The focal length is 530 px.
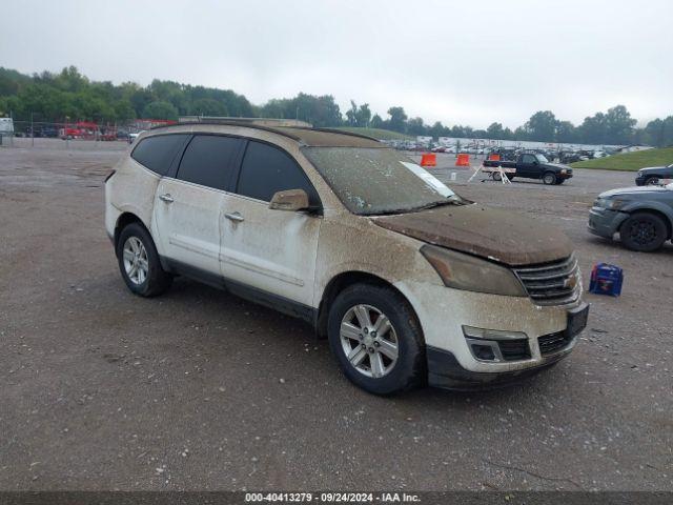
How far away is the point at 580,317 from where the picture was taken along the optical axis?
11.9ft

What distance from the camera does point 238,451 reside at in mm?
3029

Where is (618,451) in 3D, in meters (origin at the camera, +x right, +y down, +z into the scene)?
(1.67, 1.18, 3.16)

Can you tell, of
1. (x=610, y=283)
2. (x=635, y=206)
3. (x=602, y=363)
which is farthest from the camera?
(x=635, y=206)

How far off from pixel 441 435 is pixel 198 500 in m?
1.47

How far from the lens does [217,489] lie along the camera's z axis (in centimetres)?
272

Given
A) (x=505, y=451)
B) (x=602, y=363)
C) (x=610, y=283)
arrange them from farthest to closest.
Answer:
1. (x=610, y=283)
2. (x=602, y=363)
3. (x=505, y=451)

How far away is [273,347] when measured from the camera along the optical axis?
4449 millimetres

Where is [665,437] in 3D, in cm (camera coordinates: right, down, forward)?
(204, 115, 332)

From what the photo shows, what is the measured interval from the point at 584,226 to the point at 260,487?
10.6 meters

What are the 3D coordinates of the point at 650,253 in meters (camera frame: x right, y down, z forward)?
(5.22, 0.01, 8.89)

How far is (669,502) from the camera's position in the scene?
2734 millimetres

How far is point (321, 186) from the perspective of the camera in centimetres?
394

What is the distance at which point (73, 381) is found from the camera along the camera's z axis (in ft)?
12.3

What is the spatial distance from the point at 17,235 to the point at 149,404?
6.47m

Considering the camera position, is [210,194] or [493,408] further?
[210,194]

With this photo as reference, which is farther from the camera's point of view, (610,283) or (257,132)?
(610,283)

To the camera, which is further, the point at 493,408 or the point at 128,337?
the point at 128,337

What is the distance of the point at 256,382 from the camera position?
384 cm

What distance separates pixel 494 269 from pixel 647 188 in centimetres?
737

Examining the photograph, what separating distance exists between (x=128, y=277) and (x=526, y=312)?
413 cm

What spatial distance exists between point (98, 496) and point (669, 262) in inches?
335

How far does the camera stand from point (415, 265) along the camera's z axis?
3328mm
